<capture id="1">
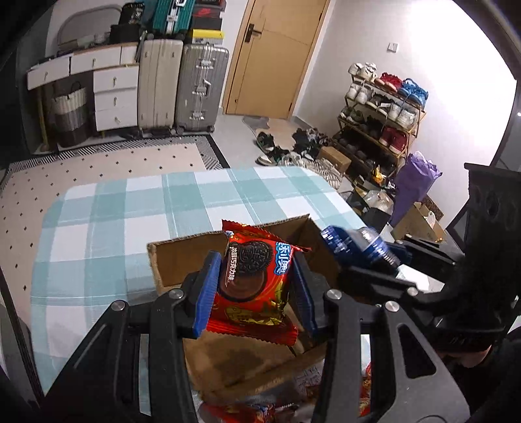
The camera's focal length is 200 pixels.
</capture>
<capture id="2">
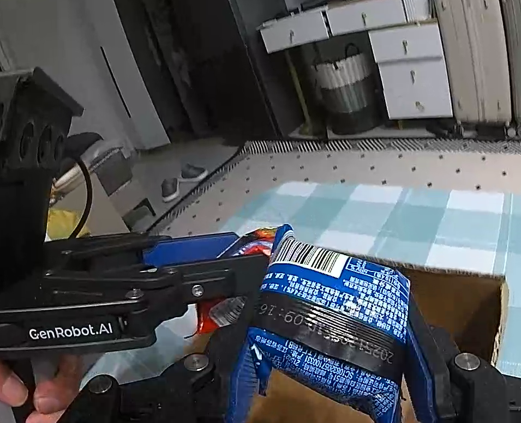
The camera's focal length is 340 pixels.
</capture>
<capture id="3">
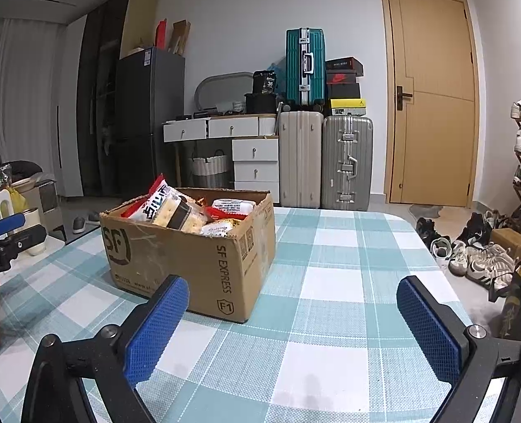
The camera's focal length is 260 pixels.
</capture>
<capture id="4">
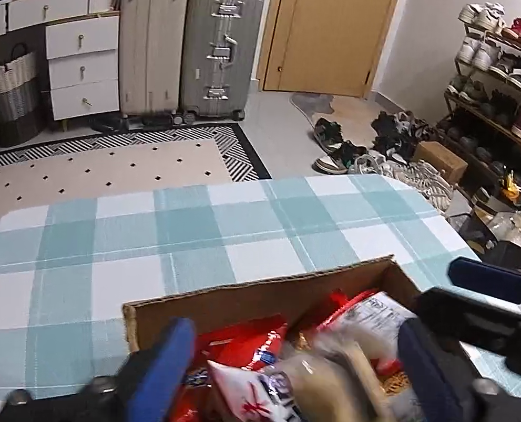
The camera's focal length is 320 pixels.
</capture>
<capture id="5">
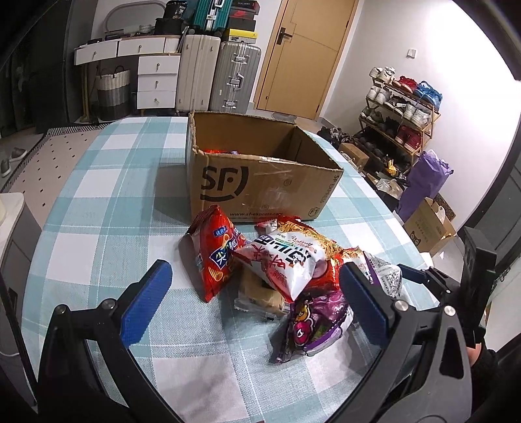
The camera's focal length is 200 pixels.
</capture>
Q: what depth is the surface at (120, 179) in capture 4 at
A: 1.56 m
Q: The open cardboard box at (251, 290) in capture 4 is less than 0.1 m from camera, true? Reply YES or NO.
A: NO
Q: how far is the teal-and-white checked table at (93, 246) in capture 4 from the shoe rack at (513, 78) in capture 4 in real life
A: 2.22 m
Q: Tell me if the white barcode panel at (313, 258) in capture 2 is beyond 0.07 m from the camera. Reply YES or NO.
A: YES
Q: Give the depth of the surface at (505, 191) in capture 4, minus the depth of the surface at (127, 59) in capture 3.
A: -0.69 m
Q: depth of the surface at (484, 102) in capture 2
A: 1.34 m
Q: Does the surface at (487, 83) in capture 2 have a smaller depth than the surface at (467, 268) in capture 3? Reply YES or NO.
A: NO
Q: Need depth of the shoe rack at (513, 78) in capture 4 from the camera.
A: 1.42 m
